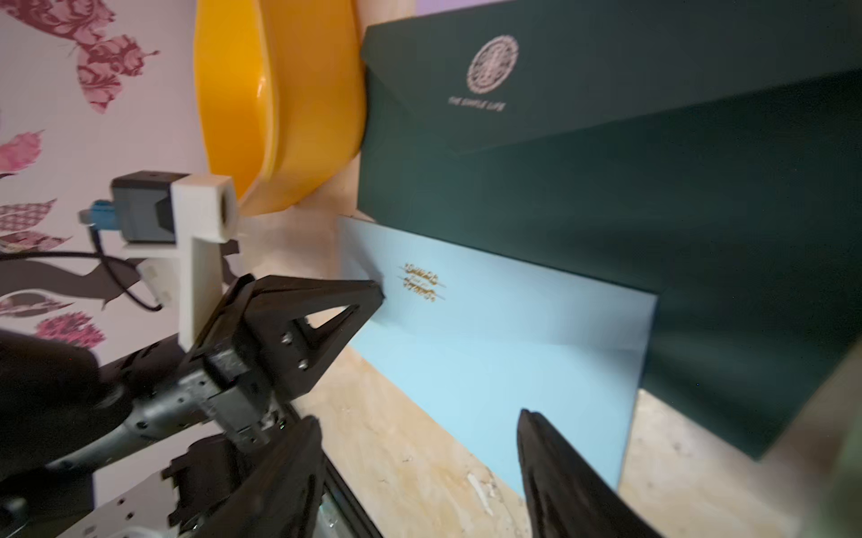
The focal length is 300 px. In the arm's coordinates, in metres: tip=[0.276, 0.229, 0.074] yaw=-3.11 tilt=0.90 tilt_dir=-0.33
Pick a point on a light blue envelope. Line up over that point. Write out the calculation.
Light blue envelope: at (492, 335)
Going straight down, the gripper lands at: (530, 362)
Offset right in the image ~ -0.021 m
Offset up in the image ~ 0.006 m
Image right, in the arm's axes = (cos(yaw), sin(yaw)) = (cos(-3.11), sin(-3.11)) = (-1.000, -0.032)
Image up, in the arm's axes = (-sin(yaw), cos(yaw)) = (0.032, -1.000)
Move = offset right * image right + offset up * image up = -0.021 * (-1.000, -0.032) + 0.006 * (0.032, -1.000) = (0.021, -0.005) m
Goal = tip + move = (0.276, 0.229) + (0.021, -0.005) = (0.297, 0.224) m
Length of the move = sqrt(0.021**2 + (-0.005)**2) = 0.022 m
Lined up before the move (within 0.02 m)? 0.022 >= 0.02, so no
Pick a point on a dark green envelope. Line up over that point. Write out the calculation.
Dark green envelope: at (662, 165)
Going straight down, the gripper lands at: (530, 362)
Offset right in the image ~ 0.039 m
Offset up in the image ~ 0.077 m
Image right, in the arm's axes = (cos(yaw), sin(yaw)) = (cos(-3.11), sin(-3.11)) = (-1.000, -0.032)
Image up, in the arm's axes = (-sin(yaw), cos(yaw)) = (0.032, -1.000)
Move = offset right * image right + offset up * image up = 0.039 * (-1.000, -0.032) + 0.077 * (0.032, -1.000) = (-0.037, -0.078) m
Goal = tip + move = (0.276, 0.229) + (-0.037, -0.078) = (0.239, 0.151) m
Length of the move = sqrt((-0.037)**2 + (-0.078)**2) = 0.086 m
Lined up before the move (within 0.02 m)? 0.086 >= 0.02, so no
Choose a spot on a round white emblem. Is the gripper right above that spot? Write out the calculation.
Round white emblem: at (492, 64)
Going straight down, the gripper lands at: (530, 362)
Offset right in the image ~ -0.020 m
Offset up in the image ~ 0.118 m
Image right, in the arm's axes = (cos(yaw), sin(yaw)) = (cos(-3.11), sin(-3.11)) = (-1.000, -0.032)
Image up, in the arm's axes = (-sin(yaw), cos(yaw)) = (0.032, -1.000)
Move = offset right * image right + offset up * image up = -0.020 * (-1.000, -0.032) + 0.118 * (0.032, -1.000) = (0.024, -0.117) m
Goal = tip + move = (0.276, 0.229) + (0.024, -0.117) = (0.300, 0.112) m
Length of the move = sqrt(0.024**2 + (-0.117)**2) = 0.119 m
Lined up (within 0.02 m)? 0.119 >= 0.02, so no
